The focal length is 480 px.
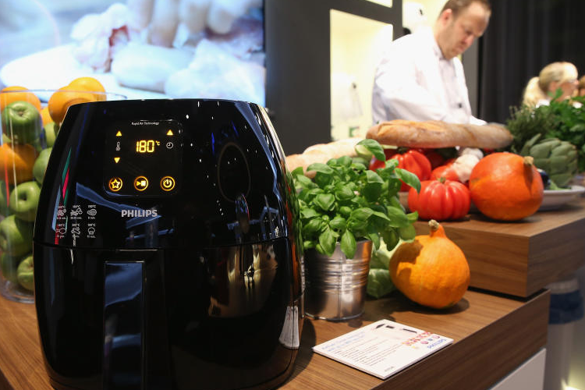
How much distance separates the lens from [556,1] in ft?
18.6

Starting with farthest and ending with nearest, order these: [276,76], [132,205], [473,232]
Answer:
[276,76]
[473,232]
[132,205]

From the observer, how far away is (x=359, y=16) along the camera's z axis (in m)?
3.32

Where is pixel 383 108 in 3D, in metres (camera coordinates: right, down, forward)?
(0.44, -0.42, 2.37)

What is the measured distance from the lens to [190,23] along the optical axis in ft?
7.76

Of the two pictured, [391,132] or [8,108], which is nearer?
[8,108]

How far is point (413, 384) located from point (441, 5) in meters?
4.33

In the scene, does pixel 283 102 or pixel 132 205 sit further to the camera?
pixel 283 102

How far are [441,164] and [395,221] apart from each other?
21.5 inches

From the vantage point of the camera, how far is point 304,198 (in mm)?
617

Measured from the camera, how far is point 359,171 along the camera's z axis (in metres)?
0.63

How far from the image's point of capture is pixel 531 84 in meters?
3.82

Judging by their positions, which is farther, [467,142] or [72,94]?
[467,142]

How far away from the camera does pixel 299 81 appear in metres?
2.92

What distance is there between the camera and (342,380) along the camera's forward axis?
1.52 feet

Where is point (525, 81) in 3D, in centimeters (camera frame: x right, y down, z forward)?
(255, -124, 538)

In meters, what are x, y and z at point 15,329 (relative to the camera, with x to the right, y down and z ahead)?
(-0.34, 0.17, 0.57)

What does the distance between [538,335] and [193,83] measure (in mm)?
1982

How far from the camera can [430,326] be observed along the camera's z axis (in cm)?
62

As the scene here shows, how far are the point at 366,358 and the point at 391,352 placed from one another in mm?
33

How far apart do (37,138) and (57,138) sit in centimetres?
28

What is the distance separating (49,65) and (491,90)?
411 cm

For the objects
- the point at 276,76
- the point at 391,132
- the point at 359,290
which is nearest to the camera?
the point at 359,290
